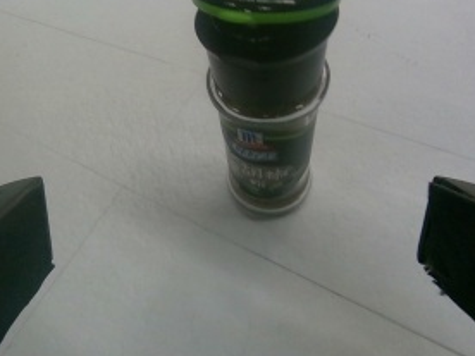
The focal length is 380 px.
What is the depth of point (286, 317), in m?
0.162
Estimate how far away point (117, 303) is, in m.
0.176
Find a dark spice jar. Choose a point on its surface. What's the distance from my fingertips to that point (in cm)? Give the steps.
Where the fingertips would meet: pixel (228, 188), depth ≈ 11.2 cm
Dark spice jar: pixel (265, 90), depth ≈ 11.4 cm
Ahead = object depth - fingertip depth = 11.4 - 11.2 = 0.2 cm
Right of the fingertips ≈ 1.2 cm
Down from the fingertips ≈ -3.0 cm
Straight-line distance = sqrt(ahead^2 + right^2 + down^2) = sqrt(0.2^2 + 1.2^2 + (-3.0)^2) = 3.2 cm
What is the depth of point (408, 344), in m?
0.150
